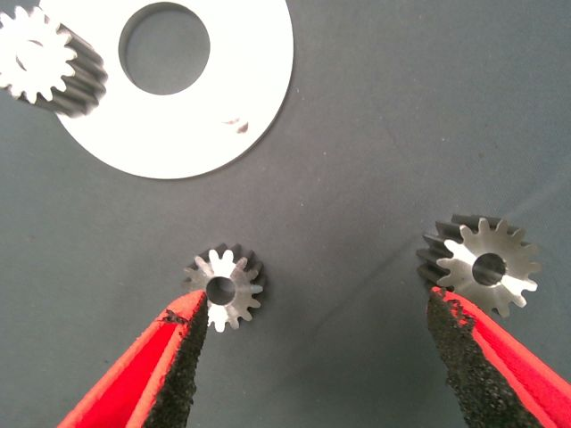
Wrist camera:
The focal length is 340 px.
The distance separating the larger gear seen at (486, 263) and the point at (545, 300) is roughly 2.3 in.
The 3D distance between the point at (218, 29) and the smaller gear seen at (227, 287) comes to 5.5 in.
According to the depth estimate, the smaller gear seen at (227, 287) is 7.5 in from the camera.
